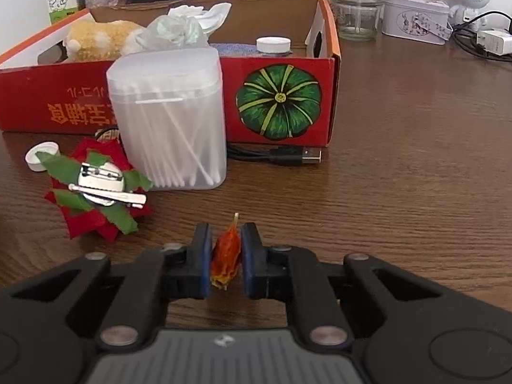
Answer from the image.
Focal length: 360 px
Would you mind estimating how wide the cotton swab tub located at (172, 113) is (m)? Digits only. 0.064
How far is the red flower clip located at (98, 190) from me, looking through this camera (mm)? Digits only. 193
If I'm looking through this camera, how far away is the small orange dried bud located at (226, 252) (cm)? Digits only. 12.8
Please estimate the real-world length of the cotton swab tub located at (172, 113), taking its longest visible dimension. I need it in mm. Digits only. 90
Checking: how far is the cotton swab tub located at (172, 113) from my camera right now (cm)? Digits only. 19.7
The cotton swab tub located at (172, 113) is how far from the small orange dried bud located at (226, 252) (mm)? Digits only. 95
